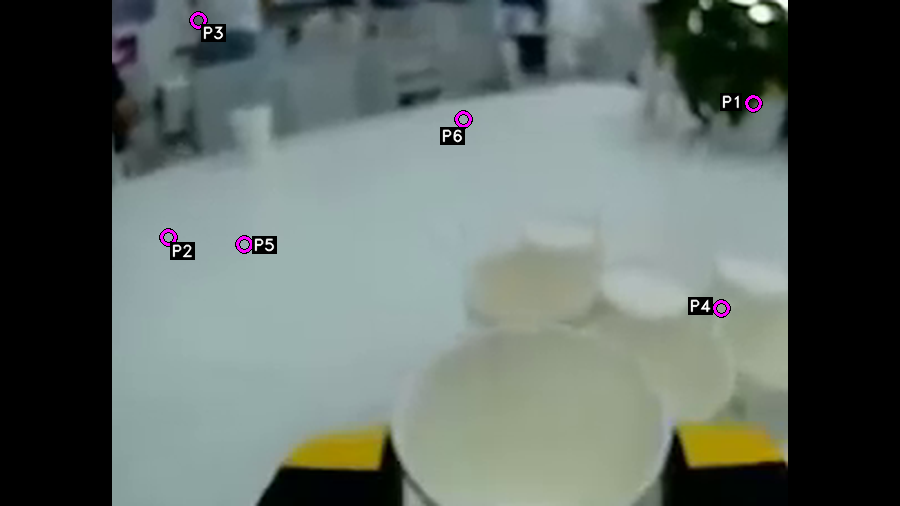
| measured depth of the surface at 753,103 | 639mm |
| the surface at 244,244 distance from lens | 496mm |
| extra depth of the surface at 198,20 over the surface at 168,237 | 1299mm |
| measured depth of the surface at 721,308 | 218mm |
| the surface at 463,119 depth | 925mm |
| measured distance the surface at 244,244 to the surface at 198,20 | 1967mm |
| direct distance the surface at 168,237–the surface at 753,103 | 891mm |
